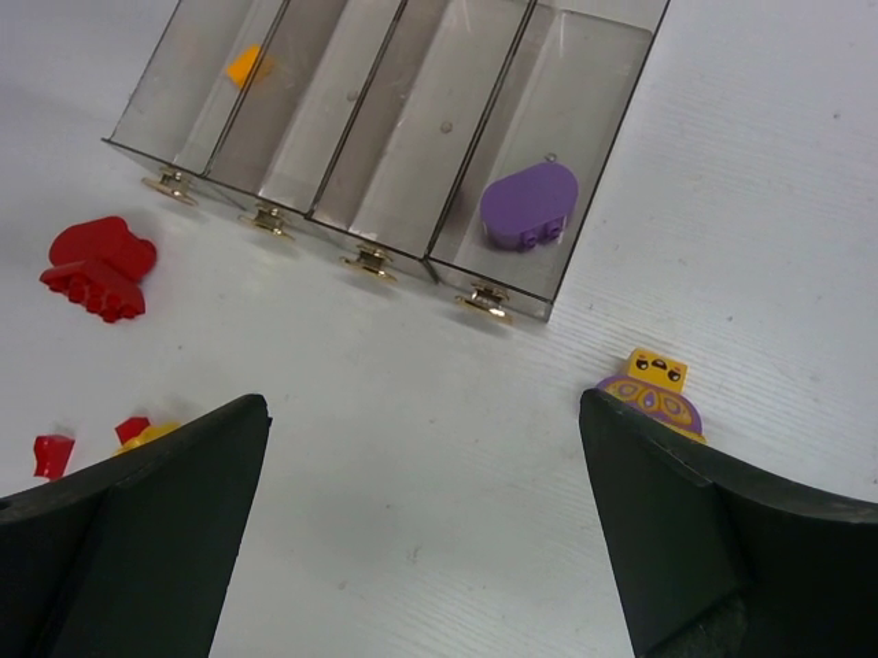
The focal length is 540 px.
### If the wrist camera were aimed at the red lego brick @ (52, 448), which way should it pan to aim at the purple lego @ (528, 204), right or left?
right

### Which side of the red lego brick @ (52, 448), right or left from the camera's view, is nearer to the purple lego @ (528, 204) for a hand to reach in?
right

